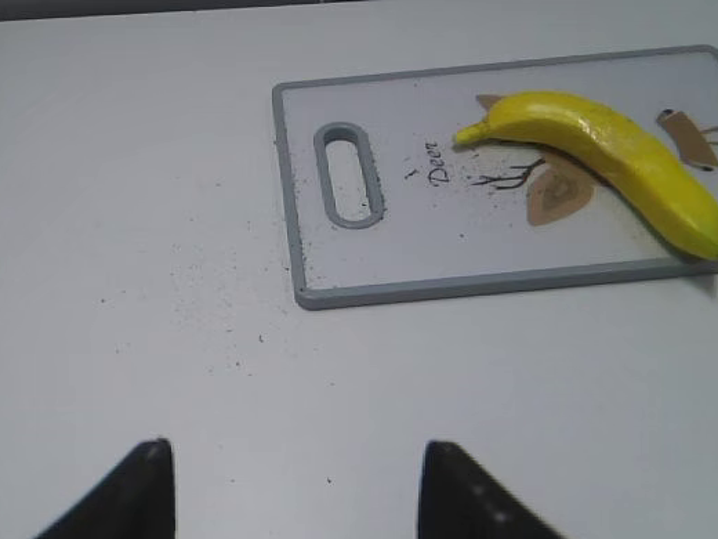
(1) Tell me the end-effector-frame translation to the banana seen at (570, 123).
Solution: It's 188 mm right, 30 mm up and 374 mm forward.
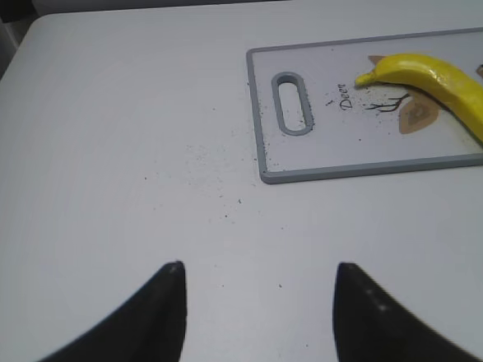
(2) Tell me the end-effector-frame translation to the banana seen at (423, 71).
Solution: It's 188 mm right, 32 mm up and 375 mm forward.
